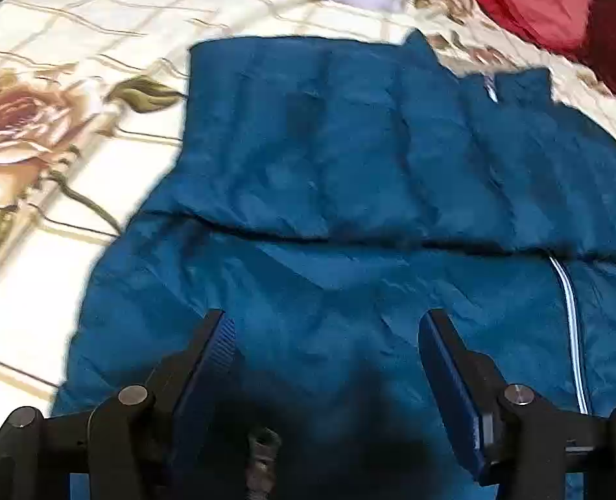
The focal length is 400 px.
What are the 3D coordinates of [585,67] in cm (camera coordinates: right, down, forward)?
(71.7, -45.7, 76.4)

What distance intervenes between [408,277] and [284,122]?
122 millimetres

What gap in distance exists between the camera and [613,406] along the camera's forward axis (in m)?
0.175

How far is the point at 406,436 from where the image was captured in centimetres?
15.7

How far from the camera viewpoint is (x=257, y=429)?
0.153 metres

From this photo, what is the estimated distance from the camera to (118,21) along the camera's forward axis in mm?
388

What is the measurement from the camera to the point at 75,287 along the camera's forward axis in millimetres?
195

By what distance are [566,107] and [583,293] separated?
281mm

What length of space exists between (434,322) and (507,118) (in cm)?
26.5

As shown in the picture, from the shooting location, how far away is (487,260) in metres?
0.225

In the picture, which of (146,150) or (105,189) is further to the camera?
(146,150)

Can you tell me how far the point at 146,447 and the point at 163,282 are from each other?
0.113 meters

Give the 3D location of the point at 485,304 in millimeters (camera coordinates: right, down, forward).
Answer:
(99, 32, 207)

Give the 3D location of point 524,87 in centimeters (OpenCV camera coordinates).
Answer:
(23.7, -17.4, 36.3)

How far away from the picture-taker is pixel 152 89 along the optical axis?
307 millimetres

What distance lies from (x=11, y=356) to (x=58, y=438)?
0.138 meters

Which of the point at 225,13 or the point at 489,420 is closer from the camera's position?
the point at 489,420

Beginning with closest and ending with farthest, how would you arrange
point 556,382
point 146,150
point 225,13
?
point 556,382 < point 146,150 < point 225,13

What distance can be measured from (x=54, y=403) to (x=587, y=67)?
1176 millimetres

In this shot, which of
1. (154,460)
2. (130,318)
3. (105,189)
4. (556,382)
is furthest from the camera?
(105,189)

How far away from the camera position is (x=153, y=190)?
0.198 meters

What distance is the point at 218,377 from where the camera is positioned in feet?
0.341

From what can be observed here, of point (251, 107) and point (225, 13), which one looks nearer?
point (251, 107)
